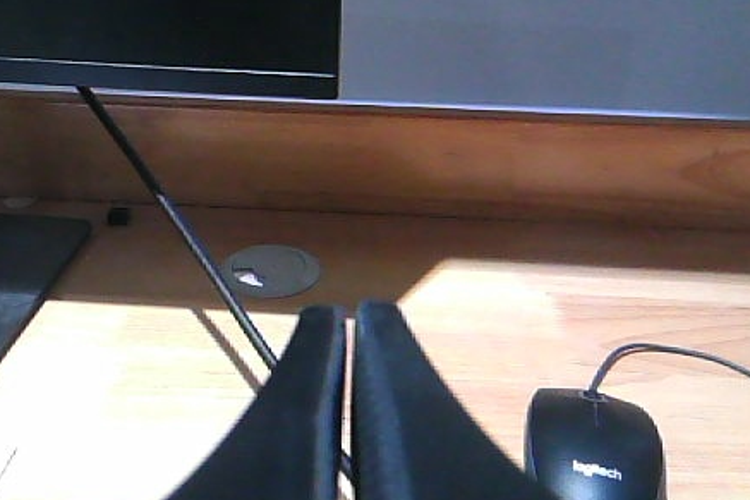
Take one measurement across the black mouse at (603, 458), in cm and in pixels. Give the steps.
Real span ~ 6.0 cm
Edge pixels: (526, 458), (663, 458)
Apparent span = 663 - 526 = 137 px
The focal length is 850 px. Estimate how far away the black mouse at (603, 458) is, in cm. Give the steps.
Distance from the camera = focal length * real span / apparent span = 850 * 6.0 / 137 = 37.2 cm
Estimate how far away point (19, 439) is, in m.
0.420
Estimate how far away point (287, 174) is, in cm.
64.2
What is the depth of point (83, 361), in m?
0.478
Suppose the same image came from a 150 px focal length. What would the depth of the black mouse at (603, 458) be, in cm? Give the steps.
Distance from the camera = focal length * real span / apparent span = 150 * 6.0 / 137 = 6.6 cm
